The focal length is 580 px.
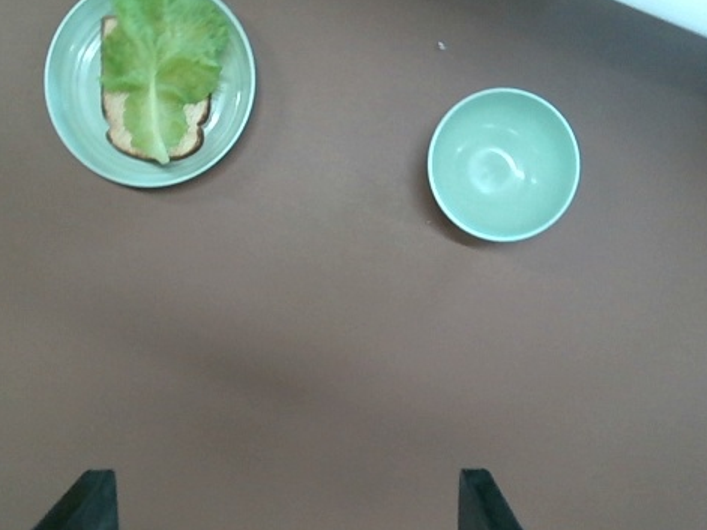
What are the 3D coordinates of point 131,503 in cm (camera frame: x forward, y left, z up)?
(57.0, 22.3, -23.9)

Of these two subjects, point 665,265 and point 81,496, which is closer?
point 81,496

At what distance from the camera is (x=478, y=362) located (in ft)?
1.887

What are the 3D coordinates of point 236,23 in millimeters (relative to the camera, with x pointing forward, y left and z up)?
(541, 111, 228)

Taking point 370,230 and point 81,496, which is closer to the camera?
point 81,496

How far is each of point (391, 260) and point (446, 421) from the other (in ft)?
0.547

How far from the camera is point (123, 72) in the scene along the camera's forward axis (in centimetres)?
53.0

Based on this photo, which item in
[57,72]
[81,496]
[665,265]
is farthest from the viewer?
[665,265]

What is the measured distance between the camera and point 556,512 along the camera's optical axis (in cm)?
58.1

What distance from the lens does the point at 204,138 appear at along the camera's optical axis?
554mm

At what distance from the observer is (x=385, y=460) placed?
57.5cm

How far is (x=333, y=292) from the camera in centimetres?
57.0

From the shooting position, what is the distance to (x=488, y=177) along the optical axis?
557 millimetres

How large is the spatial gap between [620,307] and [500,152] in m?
0.192

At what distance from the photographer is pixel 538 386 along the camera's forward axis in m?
0.577

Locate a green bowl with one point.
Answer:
[505, 165]

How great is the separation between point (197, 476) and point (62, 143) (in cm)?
35.7

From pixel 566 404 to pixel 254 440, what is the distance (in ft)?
1.013
